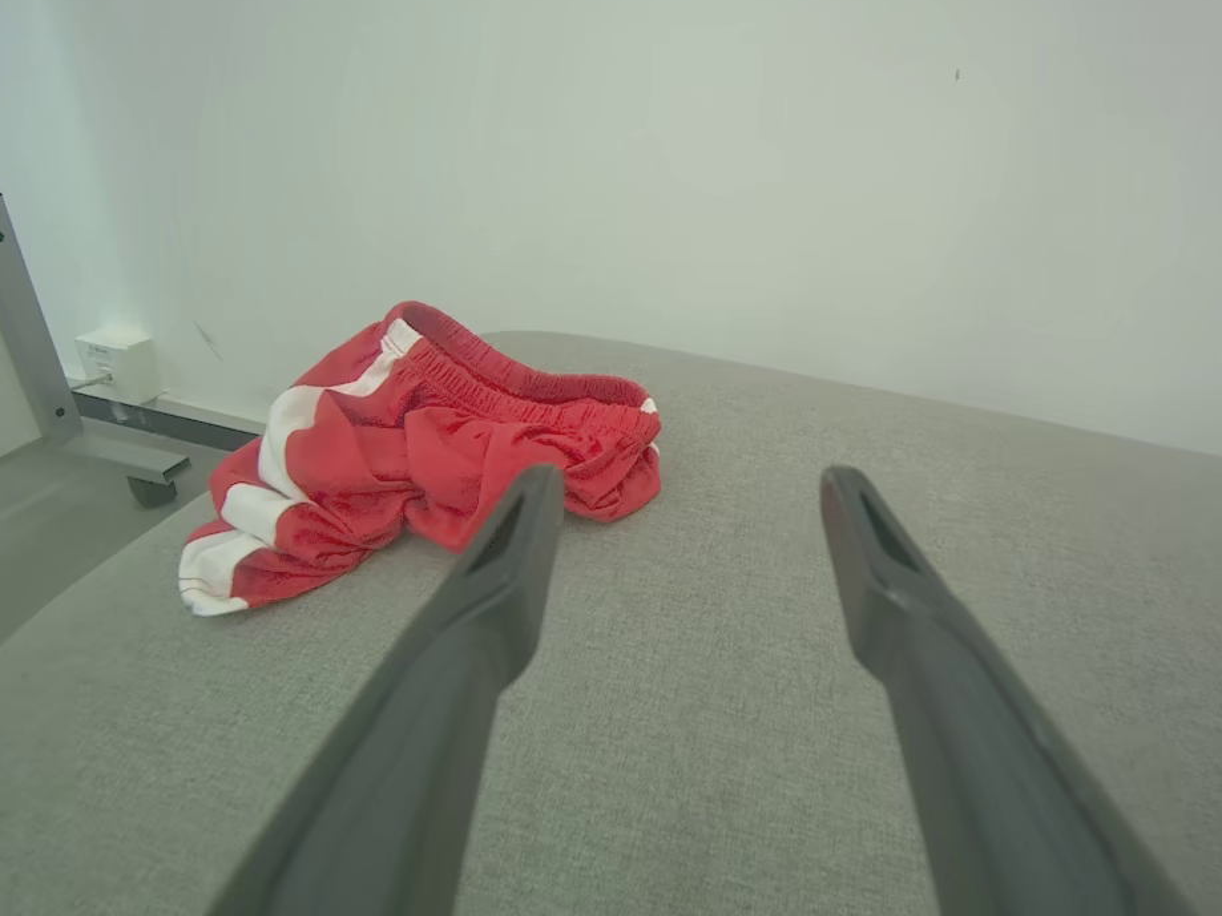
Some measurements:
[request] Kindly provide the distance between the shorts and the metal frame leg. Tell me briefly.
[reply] roughly 0.745 meters
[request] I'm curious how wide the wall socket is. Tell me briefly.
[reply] Approximately 0.092 meters.
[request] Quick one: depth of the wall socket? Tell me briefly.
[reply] Depth: 0.836 meters.
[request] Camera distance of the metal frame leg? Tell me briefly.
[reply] 0.665 meters, roughly.
